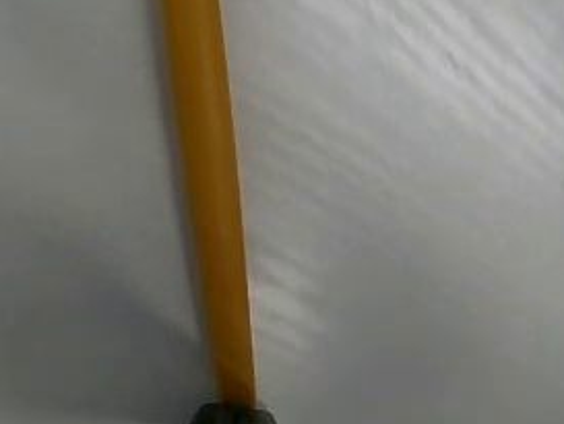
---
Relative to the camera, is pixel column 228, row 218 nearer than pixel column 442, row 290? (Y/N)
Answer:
Y
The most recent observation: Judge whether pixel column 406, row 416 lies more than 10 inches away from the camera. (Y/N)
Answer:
N
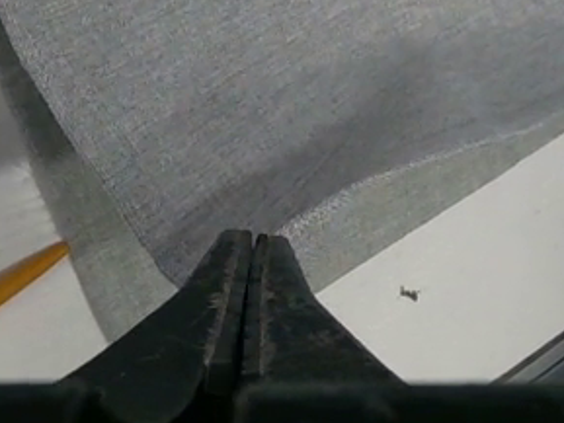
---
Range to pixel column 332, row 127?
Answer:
Around 10.4 inches
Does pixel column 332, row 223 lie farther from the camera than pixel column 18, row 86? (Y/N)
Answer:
Y
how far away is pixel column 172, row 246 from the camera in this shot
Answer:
Around 9.2 inches
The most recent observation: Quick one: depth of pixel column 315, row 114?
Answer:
Around 10.2 inches
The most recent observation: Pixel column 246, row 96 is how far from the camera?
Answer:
Around 9.5 inches
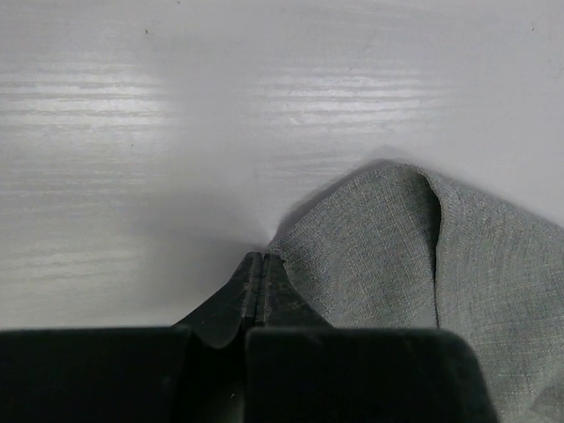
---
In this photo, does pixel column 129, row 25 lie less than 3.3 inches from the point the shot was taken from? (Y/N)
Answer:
N
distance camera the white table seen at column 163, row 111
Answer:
Around 4.9 inches
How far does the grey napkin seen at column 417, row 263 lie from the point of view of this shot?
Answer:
Around 6.0 inches
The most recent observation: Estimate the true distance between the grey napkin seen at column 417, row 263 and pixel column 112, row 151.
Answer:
Around 4.9 inches
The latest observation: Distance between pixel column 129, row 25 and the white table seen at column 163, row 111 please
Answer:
Around 1.1 inches
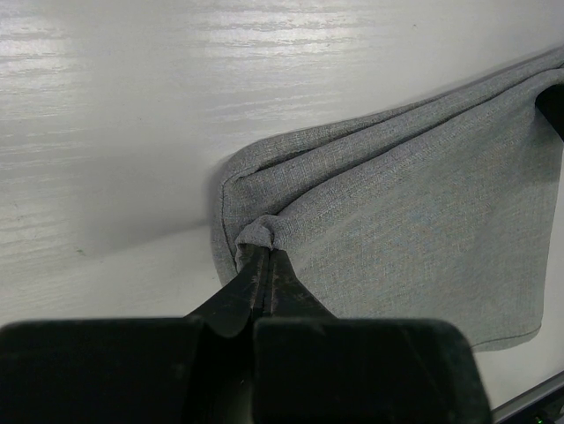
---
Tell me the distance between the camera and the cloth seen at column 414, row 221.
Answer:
Around 8.3 inches
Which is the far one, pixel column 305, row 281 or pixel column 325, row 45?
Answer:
Pixel column 305, row 281
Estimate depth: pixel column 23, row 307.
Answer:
Around 5.7 inches
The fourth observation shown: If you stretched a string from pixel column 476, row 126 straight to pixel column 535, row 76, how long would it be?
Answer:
Around 2.1 inches
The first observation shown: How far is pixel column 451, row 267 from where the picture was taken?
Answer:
Around 5.8 inches
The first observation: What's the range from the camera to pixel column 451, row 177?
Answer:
Around 5.5 inches
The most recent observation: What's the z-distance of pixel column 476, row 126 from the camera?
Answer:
Around 7.7 inches
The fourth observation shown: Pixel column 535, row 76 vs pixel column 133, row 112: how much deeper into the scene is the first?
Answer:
Around 2.9 inches
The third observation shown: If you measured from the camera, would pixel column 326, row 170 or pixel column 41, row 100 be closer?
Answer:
Pixel column 41, row 100
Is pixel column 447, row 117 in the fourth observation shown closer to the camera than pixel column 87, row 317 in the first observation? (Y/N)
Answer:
N
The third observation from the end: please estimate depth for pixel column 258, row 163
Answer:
Around 9.7 inches
